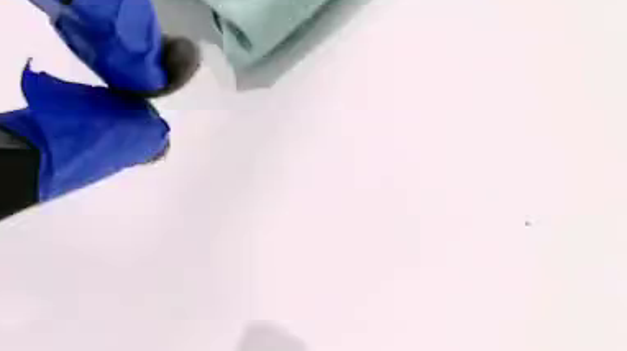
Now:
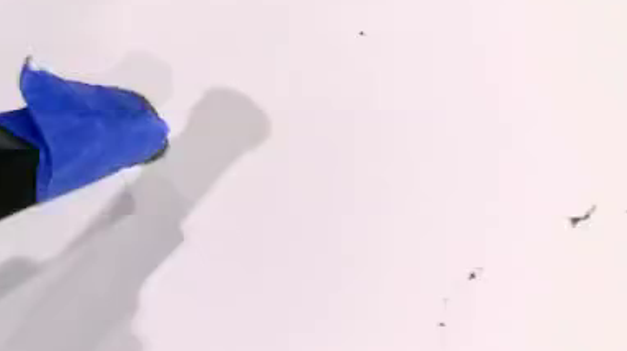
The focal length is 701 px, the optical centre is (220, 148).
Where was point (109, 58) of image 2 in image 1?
[260, 315]
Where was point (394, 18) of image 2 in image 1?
[558, 246]
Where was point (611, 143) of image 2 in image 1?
out of view
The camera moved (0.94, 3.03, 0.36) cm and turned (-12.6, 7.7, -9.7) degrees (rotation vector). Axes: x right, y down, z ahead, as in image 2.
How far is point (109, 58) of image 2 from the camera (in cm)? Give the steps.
In image 1: (260, 315)
Lens distortion: too large to triangulate
Depth by eye ~ 17.5 cm
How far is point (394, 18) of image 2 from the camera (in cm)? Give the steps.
In image 1: (558, 246)
Lens distortion: too large to triangulate
Depth by eye ~ 15.8 cm
